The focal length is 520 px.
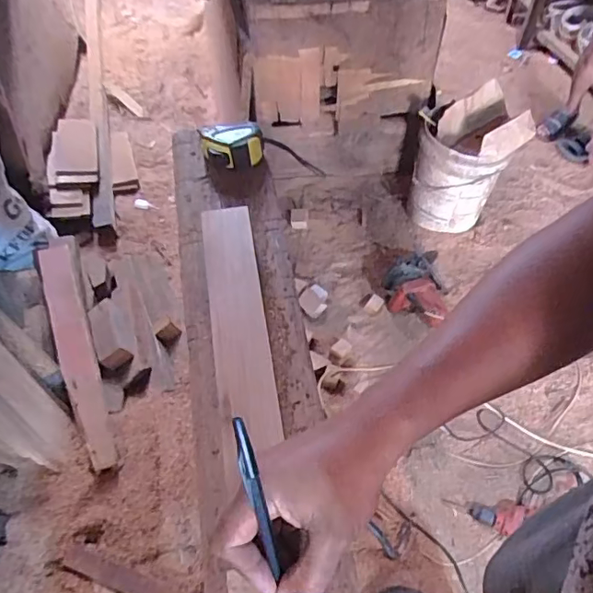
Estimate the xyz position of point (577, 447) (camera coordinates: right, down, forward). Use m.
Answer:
(0.786, 0.422, 1.341)

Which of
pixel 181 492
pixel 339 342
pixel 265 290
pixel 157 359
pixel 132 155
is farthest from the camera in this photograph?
pixel 132 155

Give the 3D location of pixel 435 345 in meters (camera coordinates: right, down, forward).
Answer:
(0.101, 0.036, 0.366)

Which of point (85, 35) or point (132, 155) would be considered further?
point (85, 35)

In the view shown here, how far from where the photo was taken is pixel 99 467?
1091 millimetres

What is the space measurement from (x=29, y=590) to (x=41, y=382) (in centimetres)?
41.4

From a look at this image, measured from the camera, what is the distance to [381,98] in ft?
5.82

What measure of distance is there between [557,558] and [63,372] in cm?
106.1

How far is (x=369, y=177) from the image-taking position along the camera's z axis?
2.06 metres

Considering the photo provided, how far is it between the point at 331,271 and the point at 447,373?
1.41 meters

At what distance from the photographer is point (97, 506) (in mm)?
1024

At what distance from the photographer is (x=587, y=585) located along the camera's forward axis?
1.239ft

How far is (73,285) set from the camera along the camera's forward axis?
135.7 centimetres

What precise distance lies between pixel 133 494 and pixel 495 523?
32.71 inches

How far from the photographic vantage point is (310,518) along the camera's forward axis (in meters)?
0.32

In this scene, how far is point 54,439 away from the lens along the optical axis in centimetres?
108.1

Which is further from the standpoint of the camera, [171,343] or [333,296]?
[333,296]

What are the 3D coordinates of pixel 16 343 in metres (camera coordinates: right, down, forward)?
(-0.578, 0.105, 1.153)

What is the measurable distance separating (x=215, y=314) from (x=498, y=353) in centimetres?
31.4

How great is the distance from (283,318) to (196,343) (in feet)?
0.32

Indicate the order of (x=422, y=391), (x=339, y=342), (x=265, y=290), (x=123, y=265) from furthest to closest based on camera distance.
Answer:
(x=123, y=265) > (x=339, y=342) > (x=265, y=290) > (x=422, y=391)

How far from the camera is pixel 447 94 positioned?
2.58 m

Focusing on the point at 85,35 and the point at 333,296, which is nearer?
the point at 333,296
